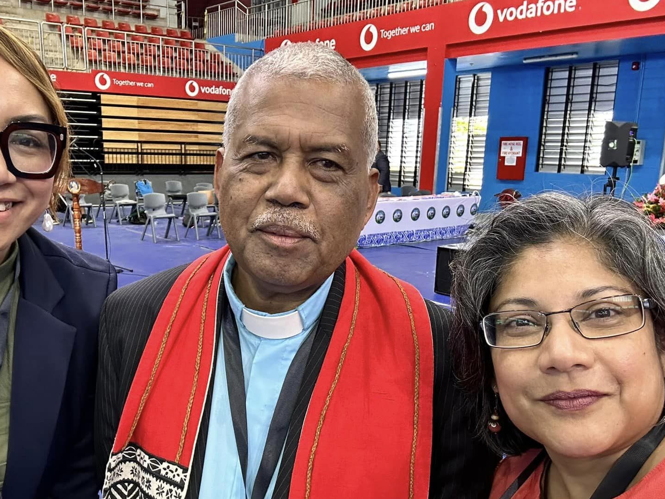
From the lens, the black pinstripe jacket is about 679 mm away.
